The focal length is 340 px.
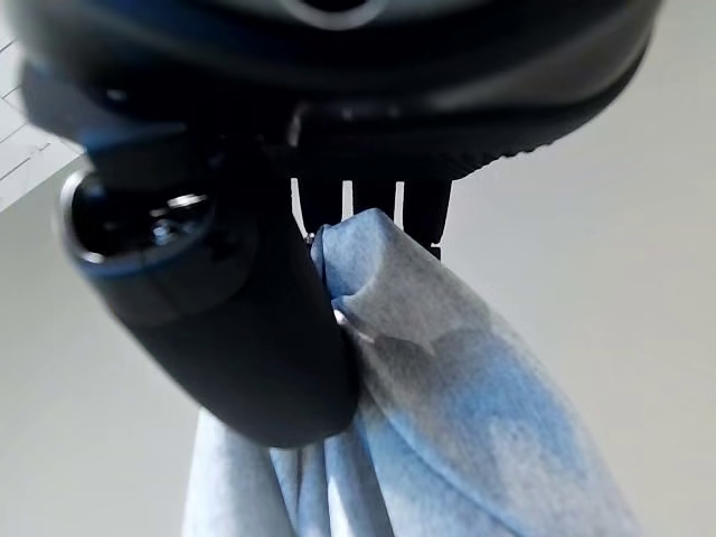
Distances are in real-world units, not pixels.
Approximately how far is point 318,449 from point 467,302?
5.2cm

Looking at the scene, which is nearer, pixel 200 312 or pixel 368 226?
pixel 200 312

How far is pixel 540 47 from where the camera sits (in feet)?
0.167

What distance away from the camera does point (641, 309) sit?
0.418 m

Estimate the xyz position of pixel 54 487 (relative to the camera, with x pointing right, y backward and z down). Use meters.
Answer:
(-0.469, -0.515, 0.321)

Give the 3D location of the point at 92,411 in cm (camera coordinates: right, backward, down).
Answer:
(-42.9, -54.6, 21.3)

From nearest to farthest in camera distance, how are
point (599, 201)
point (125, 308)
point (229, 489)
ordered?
1. point (125, 308)
2. point (229, 489)
3. point (599, 201)

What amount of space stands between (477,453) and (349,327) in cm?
3.6

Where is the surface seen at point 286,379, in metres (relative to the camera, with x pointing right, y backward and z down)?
(-0.014, -0.069, 0.020)

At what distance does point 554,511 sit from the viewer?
0.207 feet

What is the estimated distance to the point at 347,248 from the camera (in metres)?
0.085

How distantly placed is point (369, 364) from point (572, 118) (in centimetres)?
6.3

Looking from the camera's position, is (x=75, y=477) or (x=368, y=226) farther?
(x=75, y=477)

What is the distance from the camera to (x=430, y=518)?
0.215ft

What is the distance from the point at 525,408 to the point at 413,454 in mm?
25

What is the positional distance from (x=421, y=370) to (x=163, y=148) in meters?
0.064

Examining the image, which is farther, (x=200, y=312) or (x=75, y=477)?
(x=75, y=477)

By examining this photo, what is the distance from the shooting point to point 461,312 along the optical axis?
0.253ft

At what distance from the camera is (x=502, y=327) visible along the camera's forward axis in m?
0.078

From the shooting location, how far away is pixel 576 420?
7.3cm

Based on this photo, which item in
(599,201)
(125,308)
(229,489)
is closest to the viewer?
(125,308)

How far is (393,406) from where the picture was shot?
0.072m

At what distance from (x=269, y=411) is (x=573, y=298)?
480 millimetres
